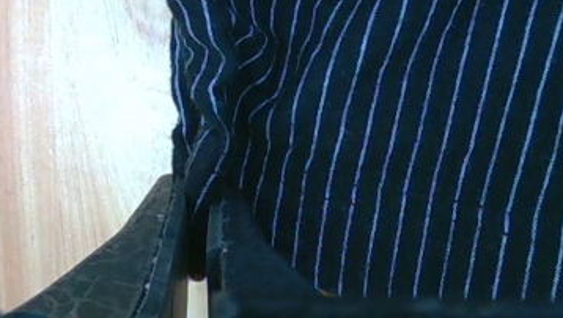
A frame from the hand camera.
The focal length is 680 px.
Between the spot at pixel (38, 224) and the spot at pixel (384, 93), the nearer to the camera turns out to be the spot at pixel (384, 93).
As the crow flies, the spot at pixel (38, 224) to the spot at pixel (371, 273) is 3.3 inches.
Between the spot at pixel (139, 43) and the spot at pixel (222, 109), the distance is 1.1 inches.
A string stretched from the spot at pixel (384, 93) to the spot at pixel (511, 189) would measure 1.2 inches.
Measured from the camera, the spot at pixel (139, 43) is 5.9 inches away.
